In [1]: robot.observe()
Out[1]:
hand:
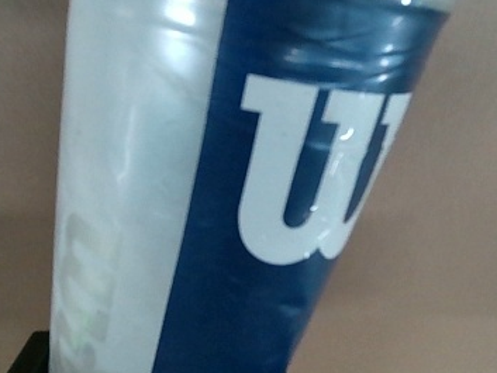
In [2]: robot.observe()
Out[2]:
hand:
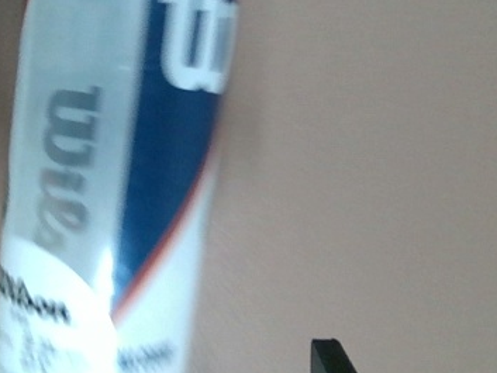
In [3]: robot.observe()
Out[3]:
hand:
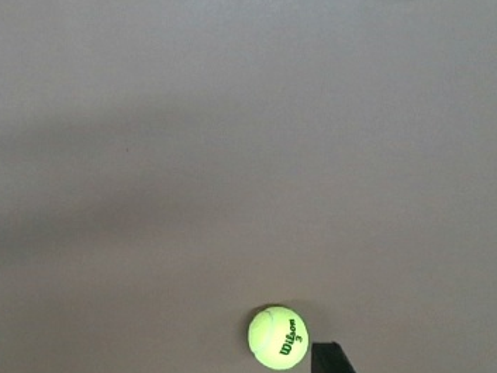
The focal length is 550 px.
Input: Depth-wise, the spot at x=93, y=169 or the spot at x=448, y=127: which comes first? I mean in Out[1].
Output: spot at x=93, y=169
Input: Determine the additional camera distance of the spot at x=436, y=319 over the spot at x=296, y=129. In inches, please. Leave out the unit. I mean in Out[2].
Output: 1.5
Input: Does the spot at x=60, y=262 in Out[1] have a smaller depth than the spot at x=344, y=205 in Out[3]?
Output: yes
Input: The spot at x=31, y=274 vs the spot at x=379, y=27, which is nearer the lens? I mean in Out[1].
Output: spot at x=379, y=27
